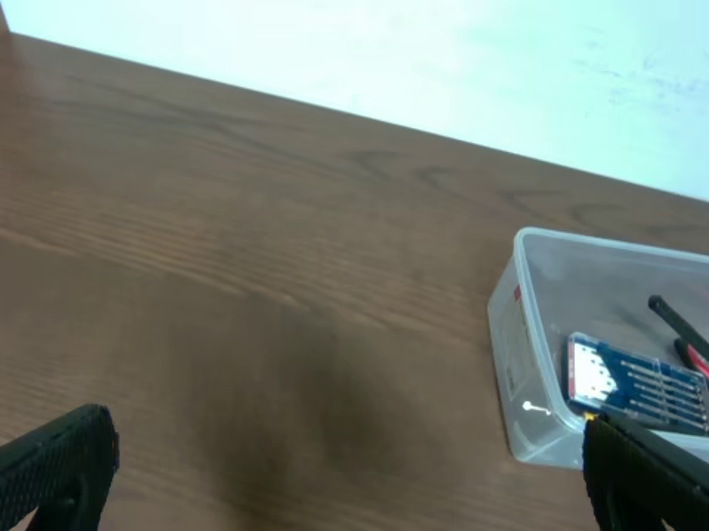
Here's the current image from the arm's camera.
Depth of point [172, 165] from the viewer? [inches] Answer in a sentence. Relative to the camera, point [172, 165] sits at a depth of 21 inches.
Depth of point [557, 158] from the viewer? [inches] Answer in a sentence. Relative to the camera, point [557, 158] sits at a depth of 26 inches.
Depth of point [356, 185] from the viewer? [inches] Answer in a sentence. Relative to the camera, point [356, 185] sits at a depth of 22 inches.
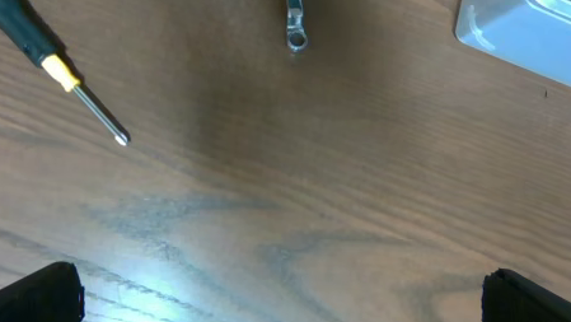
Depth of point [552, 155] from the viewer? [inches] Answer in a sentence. Relative to the camera, point [552, 155] sits at a depth of 13 inches.
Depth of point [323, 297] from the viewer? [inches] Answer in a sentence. Relative to the camera, point [323, 297] sits at a depth of 12 inches.
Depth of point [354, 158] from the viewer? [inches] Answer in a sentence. Relative to the camera, point [354, 158] sits at a depth of 12 inches.
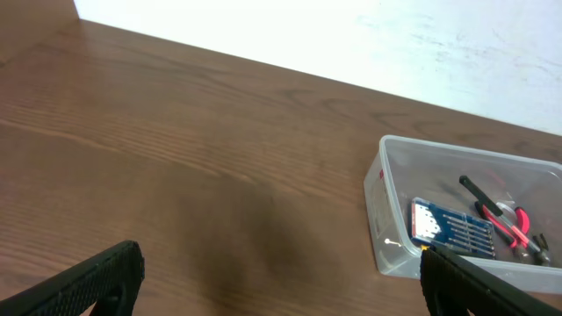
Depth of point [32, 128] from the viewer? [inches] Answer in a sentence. Relative to the camera, point [32, 128] sits at a depth of 17 inches.
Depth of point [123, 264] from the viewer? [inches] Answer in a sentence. Relative to the camera, point [123, 264] sits at a depth of 3 inches.
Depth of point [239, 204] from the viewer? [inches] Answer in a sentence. Relative to the camera, point [239, 204] sits at a depth of 16 inches.
